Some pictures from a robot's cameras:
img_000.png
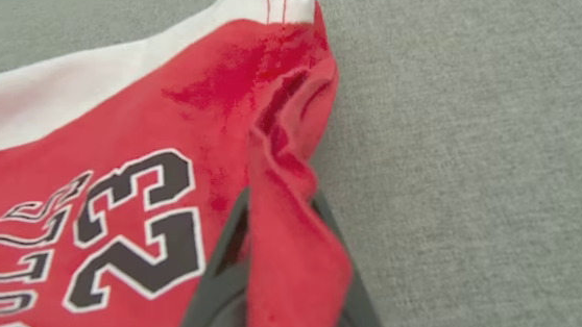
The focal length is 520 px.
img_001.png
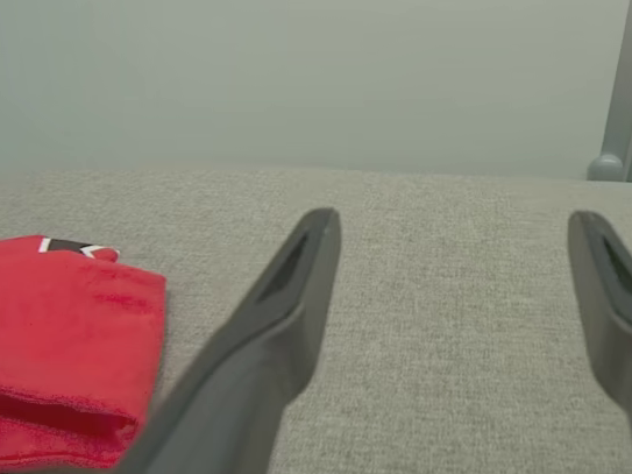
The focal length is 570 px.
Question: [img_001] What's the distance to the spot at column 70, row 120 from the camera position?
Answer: Relative to the camera, the spot at column 70, row 120 sits at a depth of 71.9 cm.

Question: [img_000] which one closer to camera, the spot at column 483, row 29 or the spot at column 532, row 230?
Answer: Between the spot at column 483, row 29 and the spot at column 532, row 230, the one that comes first in depth is the spot at column 532, row 230.

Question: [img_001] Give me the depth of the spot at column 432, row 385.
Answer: The range from the camera to the spot at column 432, row 385 is 19.7 cm.

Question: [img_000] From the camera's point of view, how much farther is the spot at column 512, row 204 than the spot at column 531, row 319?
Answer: Along the optical axis, the spot at column 512, row 204 is offset behind the spot at column 531, row 319 by 2.0 cm.

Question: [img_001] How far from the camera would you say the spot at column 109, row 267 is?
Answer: The spot at column 109, row 267 appears at a camera distance of 23.3 cm.

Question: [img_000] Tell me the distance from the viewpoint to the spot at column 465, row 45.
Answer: Along the camera's viewing axis, the spot at column 465, row 45 is 18.4 cm out.

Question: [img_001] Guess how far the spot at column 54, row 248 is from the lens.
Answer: The distance from the camera to the spot at column 54, row 248 is 23.9 cm.

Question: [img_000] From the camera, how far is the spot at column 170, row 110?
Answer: In camera coordinates, the spot at column 170, row 110 has a depth of 13.5 cm.

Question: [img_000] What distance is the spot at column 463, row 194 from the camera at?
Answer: Seen from the camera, the spot at column 463, row 194 lies at a depth of 14.0 cm.

